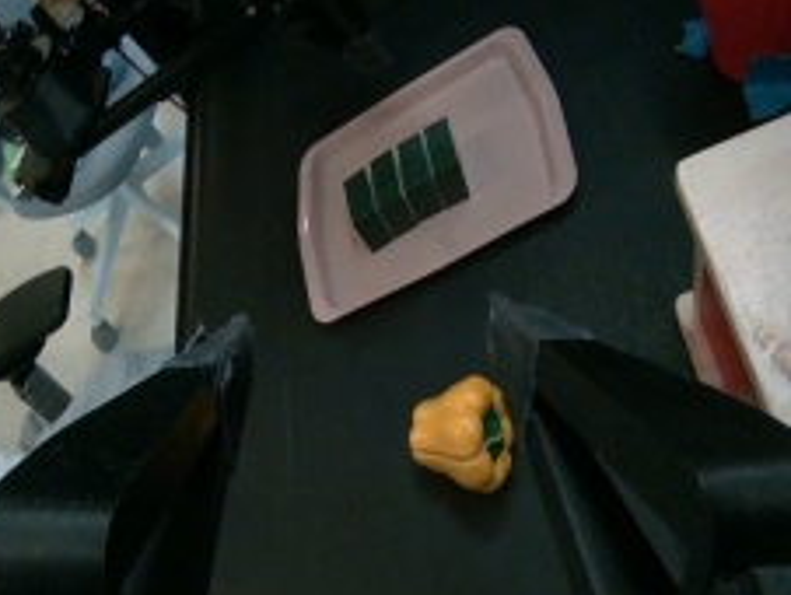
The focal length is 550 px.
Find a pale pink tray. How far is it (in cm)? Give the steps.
Location: (502, 110)
Opposite edges: (302, 242), (559, 100)
Apparent span = √((559 - 302)² + (242 - 100)²) = 294 px
Physical span ≈ 22.9 cm
Distance from the camera = focal length · physical span / apparent span = 550 · 22.9 / 294 = 42.8 cm
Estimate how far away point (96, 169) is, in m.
1.552
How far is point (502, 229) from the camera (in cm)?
40.1
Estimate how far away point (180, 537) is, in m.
0.110
